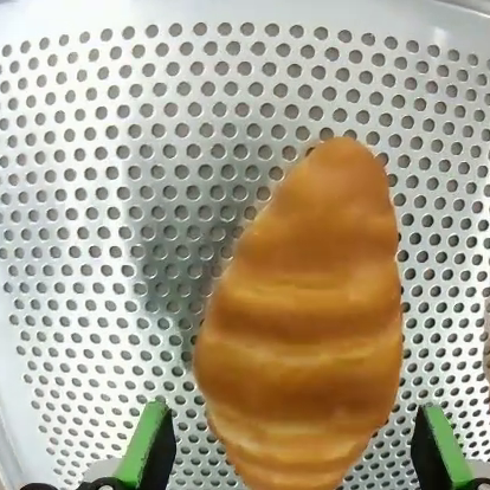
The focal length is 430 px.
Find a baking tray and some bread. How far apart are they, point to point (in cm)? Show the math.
Baking tray: at (107, 141), depth: about 13.0 cm
Bread: at (298, 348), depth: about 11.9 cm
Gap in the image plane: about 9.3 cm
Depth gap = 13.0 - 11.9 = 1.1 cm
Straight-line distance = sqrt(gap in the image plane^2 + depth gap^2) = sqrt(9.3^2 + 1.1^2) = 9.4 cm
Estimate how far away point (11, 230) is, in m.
0.136
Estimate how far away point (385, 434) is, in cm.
18.9
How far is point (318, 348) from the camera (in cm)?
11.8
